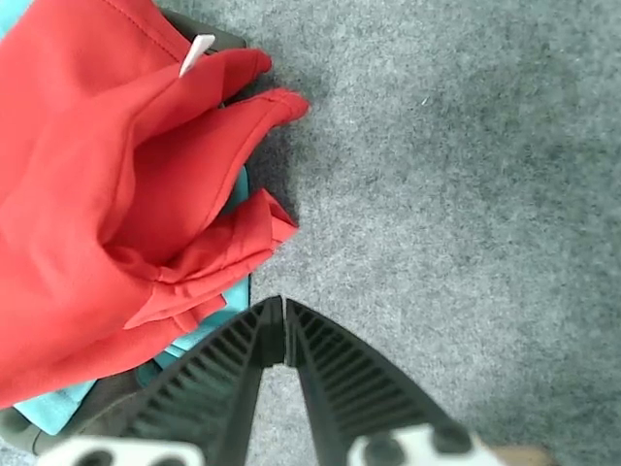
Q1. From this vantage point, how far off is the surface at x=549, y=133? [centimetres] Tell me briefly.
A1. The distance from the camera to the surface at x=549, y=133 is 22.2 centimetres.

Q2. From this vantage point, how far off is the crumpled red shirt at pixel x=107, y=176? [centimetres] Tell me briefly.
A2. The distance from the camera to the crumpled red shirt at pixel x=107, y=176 is 12.4 centimetres.

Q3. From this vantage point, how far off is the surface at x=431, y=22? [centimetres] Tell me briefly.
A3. The distance from the camera to the surface at x=431, y=22 is 22.8 centimetres.

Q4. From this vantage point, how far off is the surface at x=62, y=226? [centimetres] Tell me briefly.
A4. The distance from the camera to the surface at x=62, y=226 is 11.8 centimetres.

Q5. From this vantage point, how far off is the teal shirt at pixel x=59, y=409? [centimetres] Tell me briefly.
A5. The distance from the camera to the teal shirt at pixel x=59, y=409 is 20.1 centimetres.

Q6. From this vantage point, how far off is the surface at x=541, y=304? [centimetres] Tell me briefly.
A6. The distance from the camera to the surface at x=541, y=304 is 22.8 centimetres.

